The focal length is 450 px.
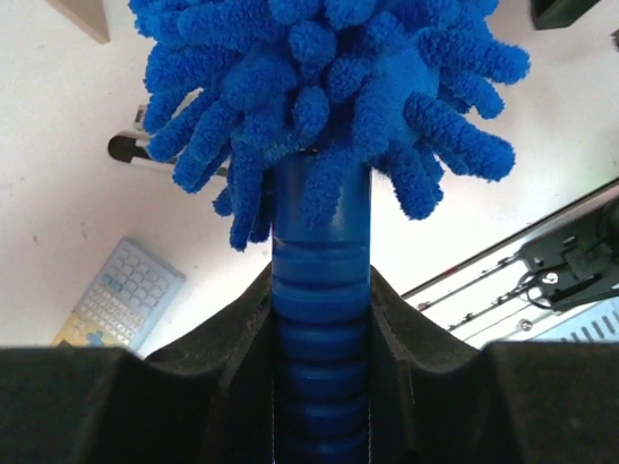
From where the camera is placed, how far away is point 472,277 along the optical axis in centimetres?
43.1

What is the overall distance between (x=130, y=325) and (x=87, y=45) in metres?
0.311

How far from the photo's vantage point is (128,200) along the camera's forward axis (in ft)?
1.574

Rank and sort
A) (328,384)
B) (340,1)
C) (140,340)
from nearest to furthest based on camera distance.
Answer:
(340,1)
(328,384)
(140,340)

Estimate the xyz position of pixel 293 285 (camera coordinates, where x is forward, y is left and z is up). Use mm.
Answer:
(104, 4, -12)

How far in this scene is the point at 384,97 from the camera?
8.6cm

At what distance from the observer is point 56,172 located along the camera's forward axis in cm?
49.2

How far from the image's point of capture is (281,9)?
0.269ft

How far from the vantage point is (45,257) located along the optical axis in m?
0.489

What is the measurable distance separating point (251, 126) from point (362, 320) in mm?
52

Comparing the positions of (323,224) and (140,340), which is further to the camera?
(140,340)

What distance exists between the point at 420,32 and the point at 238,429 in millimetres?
80

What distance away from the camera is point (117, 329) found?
18.02 inches

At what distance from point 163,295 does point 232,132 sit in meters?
0.390

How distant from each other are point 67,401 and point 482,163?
77 mm

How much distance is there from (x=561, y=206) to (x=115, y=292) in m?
0.452

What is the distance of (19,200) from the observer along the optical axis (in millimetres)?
496

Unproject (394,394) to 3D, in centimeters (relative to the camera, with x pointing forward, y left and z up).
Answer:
(7.4, -1.4, -2.7)

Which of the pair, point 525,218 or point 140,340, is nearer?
point 525,218

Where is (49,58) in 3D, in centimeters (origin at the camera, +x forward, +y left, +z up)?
(50.0, 29.2, 19.5)

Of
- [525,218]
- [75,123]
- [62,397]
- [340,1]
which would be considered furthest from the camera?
[75,123]

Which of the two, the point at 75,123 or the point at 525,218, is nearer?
the point at 525,218

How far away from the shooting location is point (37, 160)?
49.5cm
